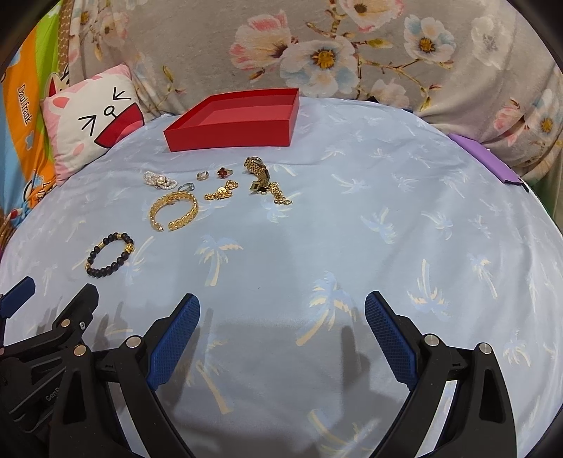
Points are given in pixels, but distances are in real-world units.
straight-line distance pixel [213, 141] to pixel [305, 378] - 37.5 cm
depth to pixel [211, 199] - 24.0 cm
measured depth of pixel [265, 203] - 23.0 cm
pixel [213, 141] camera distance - 34.8 cm
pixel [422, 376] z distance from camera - 4.9 cm
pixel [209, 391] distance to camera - 10.2 cm
